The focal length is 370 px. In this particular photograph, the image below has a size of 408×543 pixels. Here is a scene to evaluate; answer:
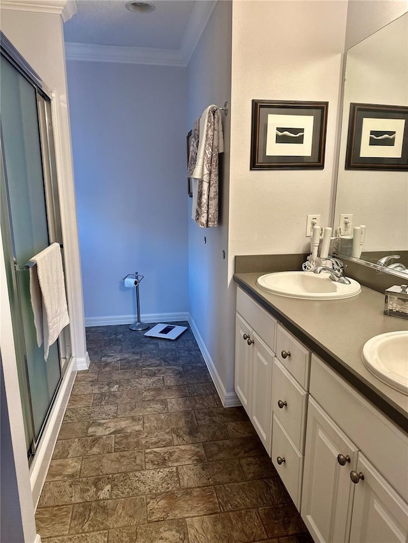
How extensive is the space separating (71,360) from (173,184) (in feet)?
5.86

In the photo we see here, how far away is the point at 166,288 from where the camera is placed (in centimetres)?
365

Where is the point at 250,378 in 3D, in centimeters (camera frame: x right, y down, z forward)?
(24, 55, 190)

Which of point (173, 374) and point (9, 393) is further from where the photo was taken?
point (173, 374)

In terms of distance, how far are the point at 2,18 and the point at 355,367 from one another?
2.71 m

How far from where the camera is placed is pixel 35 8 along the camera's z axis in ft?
7.43

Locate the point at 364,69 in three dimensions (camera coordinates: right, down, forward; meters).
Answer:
(0.78, -0.99, 1.81)

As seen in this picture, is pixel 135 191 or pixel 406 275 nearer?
pixel 406 275

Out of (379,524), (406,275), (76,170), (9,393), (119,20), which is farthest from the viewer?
(76,170)

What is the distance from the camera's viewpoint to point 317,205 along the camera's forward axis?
82.8 inches

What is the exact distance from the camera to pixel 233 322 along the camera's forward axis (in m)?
2.18

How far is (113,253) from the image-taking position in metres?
3.48

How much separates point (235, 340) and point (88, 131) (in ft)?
7.43

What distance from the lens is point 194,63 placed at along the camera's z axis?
115 inches

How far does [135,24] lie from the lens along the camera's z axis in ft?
8.66

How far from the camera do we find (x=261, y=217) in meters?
2.06

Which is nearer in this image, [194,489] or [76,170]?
[194,489]

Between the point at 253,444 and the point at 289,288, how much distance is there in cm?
84

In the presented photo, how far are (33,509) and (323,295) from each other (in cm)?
140

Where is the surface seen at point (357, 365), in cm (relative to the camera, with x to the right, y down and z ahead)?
(41, 25, 100)

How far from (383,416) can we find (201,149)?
64.7 inches

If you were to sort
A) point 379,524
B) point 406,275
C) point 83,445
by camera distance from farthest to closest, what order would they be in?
point 83,445 > point 406,275 > point 379,524

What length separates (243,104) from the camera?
1.91 metres
